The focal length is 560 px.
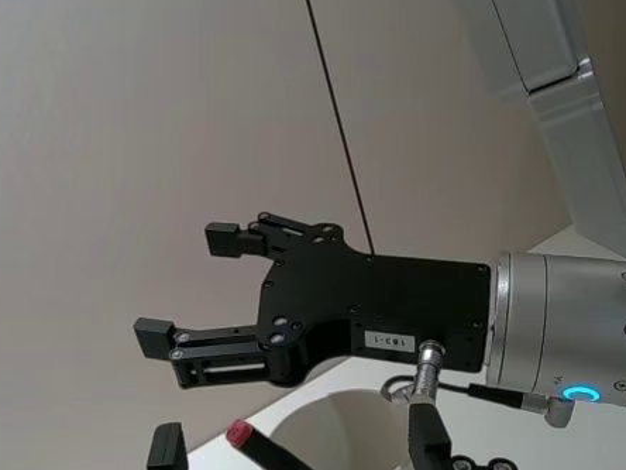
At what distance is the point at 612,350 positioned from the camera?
201 millimetres

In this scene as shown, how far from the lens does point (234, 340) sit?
22.7cm

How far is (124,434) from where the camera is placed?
18.07 inches

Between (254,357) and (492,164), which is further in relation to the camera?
(492,164)

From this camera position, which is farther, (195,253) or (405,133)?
(405,133)

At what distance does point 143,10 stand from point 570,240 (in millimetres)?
577

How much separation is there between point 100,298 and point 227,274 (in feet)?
0.371

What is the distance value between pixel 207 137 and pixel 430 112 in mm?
258

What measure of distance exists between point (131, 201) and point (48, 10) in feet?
0.502

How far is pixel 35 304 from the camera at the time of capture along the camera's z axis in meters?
0.411

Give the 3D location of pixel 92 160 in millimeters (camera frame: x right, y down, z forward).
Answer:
(-173, -59, 425)

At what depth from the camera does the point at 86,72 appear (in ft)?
1.368

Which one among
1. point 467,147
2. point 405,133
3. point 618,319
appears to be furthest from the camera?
point 467,147

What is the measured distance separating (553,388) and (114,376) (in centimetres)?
35.3

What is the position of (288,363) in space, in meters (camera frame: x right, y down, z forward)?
(-0.010, 0.051, 0.221)

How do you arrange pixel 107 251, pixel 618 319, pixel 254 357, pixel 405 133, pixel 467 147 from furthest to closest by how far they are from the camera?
pixel 467 147 > pixel 405 133 > pixel 107 251 > pixel 254 357 > pixel 618 319

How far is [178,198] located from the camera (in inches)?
18.35

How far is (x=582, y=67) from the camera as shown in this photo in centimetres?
15.9

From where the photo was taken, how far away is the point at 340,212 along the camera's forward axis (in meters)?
0.558

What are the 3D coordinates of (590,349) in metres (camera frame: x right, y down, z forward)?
(0.098, 0.041, 0.203)

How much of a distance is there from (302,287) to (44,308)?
0.875 ft

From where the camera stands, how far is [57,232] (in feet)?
1.362
